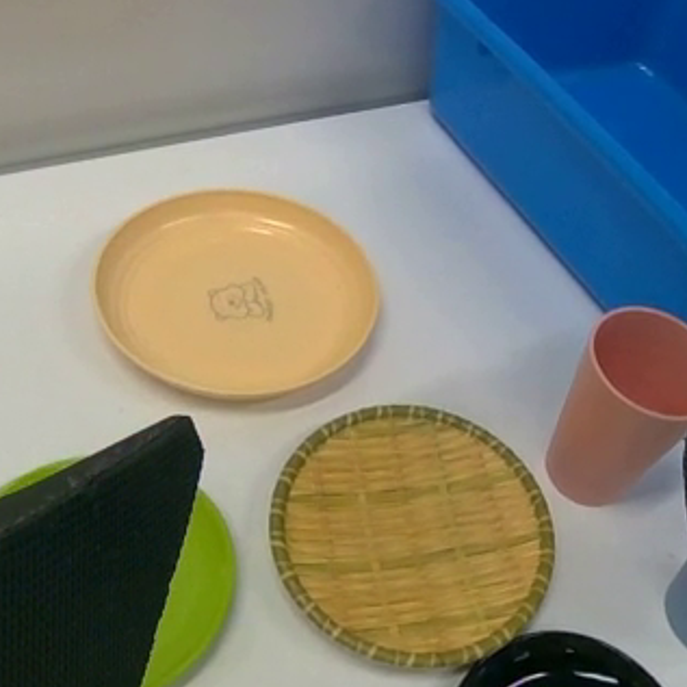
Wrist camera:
Edge to edge, how wide is the orange plate near x=237, y=295? No need to be exact.
Answer:
I'd say 196 mm.
Which one is more distant from the lens: the plastic bin near x=679, y=135 or the orange plate near x=237, y=295?
Answer:
The plastic bin lies farther out.
